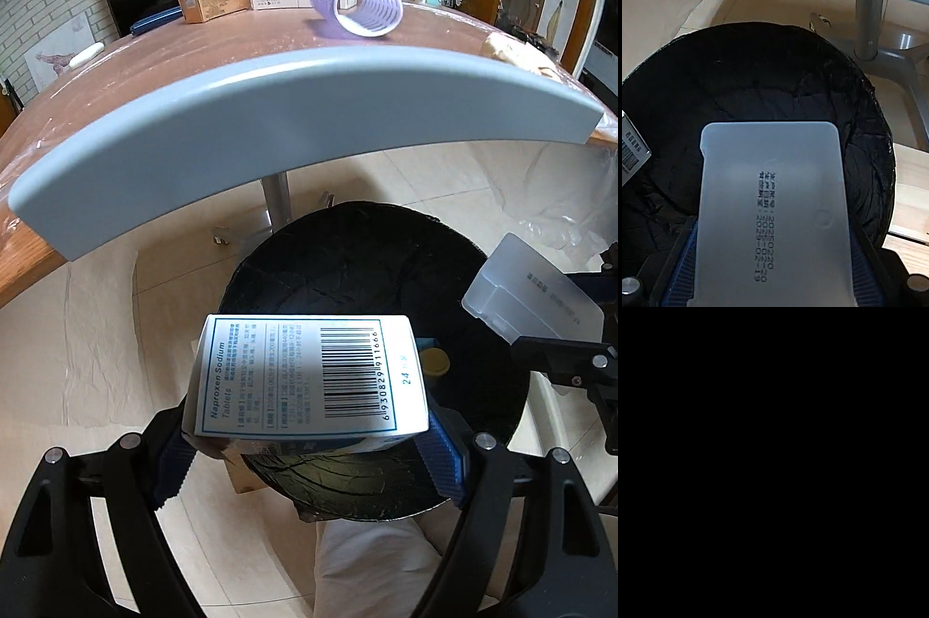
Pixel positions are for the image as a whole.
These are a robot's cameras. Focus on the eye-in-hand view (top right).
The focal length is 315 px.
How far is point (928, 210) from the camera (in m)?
0.38
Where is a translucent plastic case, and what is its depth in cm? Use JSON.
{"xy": [770, 229], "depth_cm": 10.0}
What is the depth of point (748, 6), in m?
1.13
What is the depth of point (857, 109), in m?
0.21
